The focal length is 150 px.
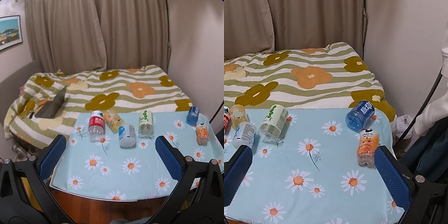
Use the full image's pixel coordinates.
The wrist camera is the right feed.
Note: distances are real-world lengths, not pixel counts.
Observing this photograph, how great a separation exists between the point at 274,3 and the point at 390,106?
55.49 inches

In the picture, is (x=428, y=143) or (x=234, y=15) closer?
(x=428, y=143)

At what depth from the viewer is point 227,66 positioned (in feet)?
3.50

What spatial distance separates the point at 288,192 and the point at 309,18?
1.56 m

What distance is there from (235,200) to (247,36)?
160.1 cm

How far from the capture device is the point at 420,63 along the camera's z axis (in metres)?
0.71

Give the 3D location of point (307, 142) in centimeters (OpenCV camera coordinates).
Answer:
(-8.2, 9.0, 41.3)

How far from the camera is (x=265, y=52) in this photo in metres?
1.34

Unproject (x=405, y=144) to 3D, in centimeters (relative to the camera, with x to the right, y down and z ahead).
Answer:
(46.6, 21.6, 87.6)

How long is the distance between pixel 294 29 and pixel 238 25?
0.64 meters

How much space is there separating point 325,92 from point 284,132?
498 mm

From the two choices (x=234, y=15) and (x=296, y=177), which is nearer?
(x=296, y=177)

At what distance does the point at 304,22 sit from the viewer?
1326mm

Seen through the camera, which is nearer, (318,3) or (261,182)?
(261,182)

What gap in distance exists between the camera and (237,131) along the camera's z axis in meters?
0.34

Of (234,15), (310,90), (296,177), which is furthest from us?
(234,15)

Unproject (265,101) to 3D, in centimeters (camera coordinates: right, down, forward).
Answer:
(-40.2, -6.1, 76.8)

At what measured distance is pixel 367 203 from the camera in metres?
0.29

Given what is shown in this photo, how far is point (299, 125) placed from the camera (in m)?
0.46

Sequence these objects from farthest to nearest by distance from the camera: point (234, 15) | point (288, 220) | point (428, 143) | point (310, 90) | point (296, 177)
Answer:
point (234, 15) → point (310, 90) → point (296, 177) → point (428, 143) → point (288, 220)

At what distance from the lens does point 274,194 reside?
288 millimetres

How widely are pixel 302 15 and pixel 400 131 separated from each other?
141.9cm

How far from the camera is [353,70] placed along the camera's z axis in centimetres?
108.5
